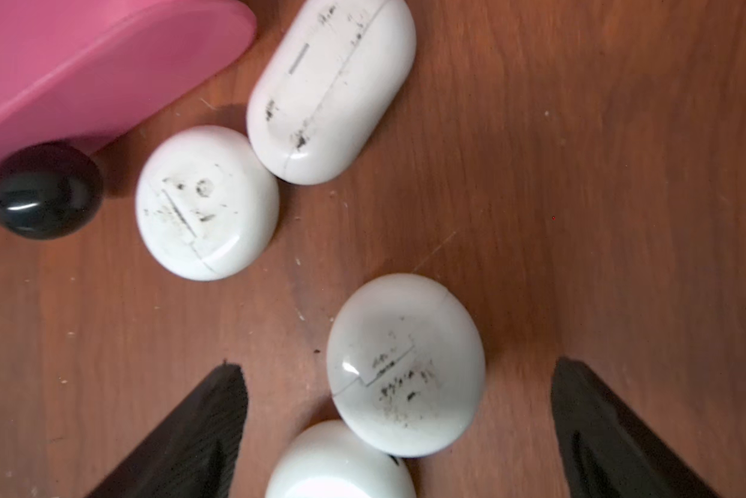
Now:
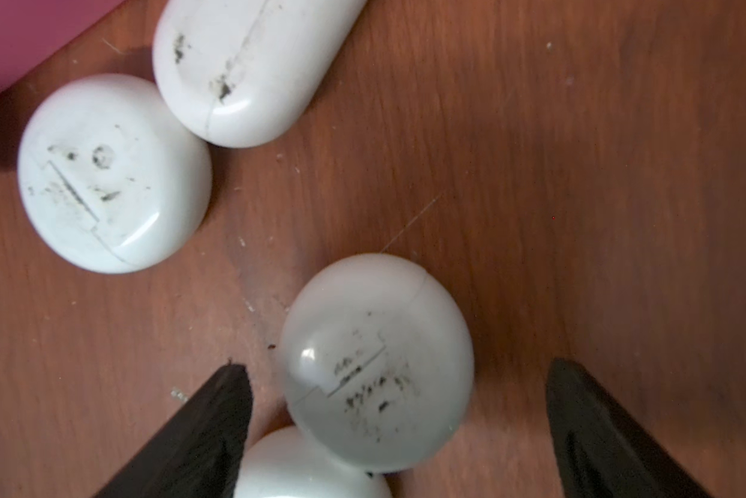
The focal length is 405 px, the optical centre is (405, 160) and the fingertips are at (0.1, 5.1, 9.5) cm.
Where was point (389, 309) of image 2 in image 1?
[418, 315]
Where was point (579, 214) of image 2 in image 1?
[572, 248]
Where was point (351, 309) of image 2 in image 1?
[388, 315]
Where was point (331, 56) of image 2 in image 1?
[378, 118]
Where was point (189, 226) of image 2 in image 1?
[261, 244]
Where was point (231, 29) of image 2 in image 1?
[309, 97]
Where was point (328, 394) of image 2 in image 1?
[367, 384]
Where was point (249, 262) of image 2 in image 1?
[302, 279]
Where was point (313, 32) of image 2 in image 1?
[368, 101]
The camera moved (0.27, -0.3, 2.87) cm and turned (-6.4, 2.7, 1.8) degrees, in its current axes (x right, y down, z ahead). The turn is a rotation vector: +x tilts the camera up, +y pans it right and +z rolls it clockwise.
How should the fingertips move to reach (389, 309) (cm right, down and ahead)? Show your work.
Same point in image 1: (418, 315)
Lens distortion: small
Corrected for the turn = (418, 315) rotated by (6.4, -2.7, -1.8) degrees = (403, 265)
Disparity in y = 265 - 309 = -44 px
Pixels from centre = 265 - 160 = 105 px
Depth = (focal length * move down - pixels from centre * move ahead) / disparity = (405 * (-0.3) - 105 * 2.87) / (-44) = (-121.5 - 301.35) / (-44) = -422.85 / (-44) = 9.6 cm
Right of the camera: about -0.4 cm
Down from the camera: about 3.3 cm
Offset = (right, down, depth) - fingertips = (-0.4, 3.3, 9.6) - (0.1, 5.1, 9.5) = (-0.5, -1.8, 0.1) cm
Between the fingers? maybe
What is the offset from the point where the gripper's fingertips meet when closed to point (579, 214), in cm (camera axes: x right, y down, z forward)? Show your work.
Same point in image 1: (572, 248)
Lens distortion: small
Corrected for the turn = (572, 248) rotated by (6.4, -2.7, -1.8) degrees = (549, 196)
Disparity in x = 549 - 579 = -30 px
Pixels from centre = 549 - 405 = 144 px
Depth = (focal length * move right - pixels from centre * move ahead) / disparity = (405 * 0.27 - 144 * 2.87) / (-30) = (109.35 - 413.28) / (-30) = -303.93 / (-30) = 10.1 cm
Right of the camera = (x - centre x) * depth / focal length = (579 - 405) * 10.1 / 405 = 4.3 cm
Down from the camera = (y - centre y) * depth / focal length = (214 - 160) * 10.1 / 405 = 1.3 cm
Offset = (right, down, depth) - fingertips = (4.3, 1.3, 10.1) - (0.1, 5.1, 9.5) = (4.2, -3.8, 0.6) cm
Between the fingers? no
